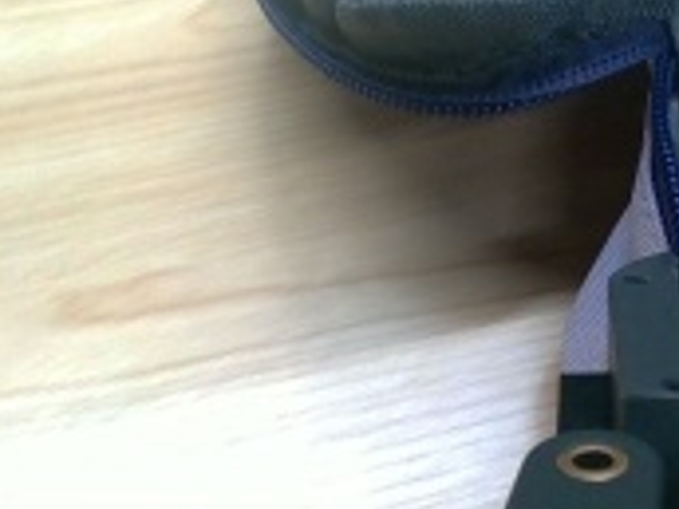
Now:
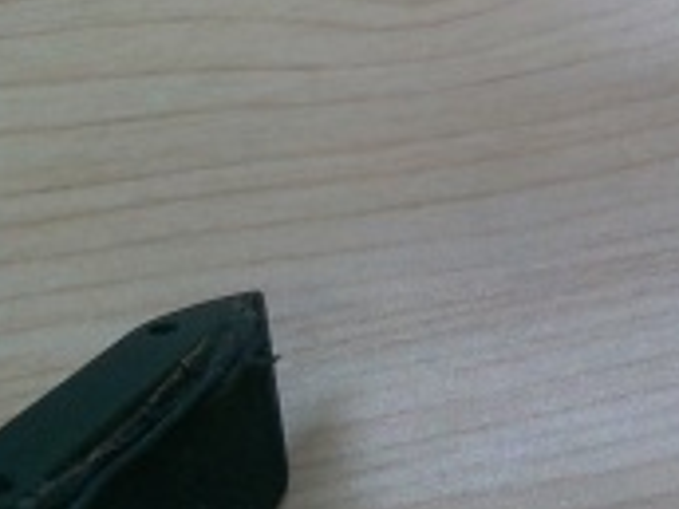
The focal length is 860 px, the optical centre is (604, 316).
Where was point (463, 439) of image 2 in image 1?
out of view
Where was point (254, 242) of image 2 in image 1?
out of view
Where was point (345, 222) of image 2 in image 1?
out of view
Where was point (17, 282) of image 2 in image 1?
out of view
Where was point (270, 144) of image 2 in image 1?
out of view
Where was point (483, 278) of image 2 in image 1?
out of view
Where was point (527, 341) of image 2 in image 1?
out of view
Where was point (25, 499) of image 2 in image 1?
on the gripper
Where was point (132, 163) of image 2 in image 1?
out of view
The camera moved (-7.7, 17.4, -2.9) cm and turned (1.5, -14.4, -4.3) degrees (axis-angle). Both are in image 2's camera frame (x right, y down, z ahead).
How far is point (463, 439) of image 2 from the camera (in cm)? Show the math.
Match in image 1: out of view, so can't triangulate
Estimated depth ≈ 10.0 cm
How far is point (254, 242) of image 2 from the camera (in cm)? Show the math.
Match in image 1: out of view, so can't triangulate
Estimated depth ≈ 11.1 cm
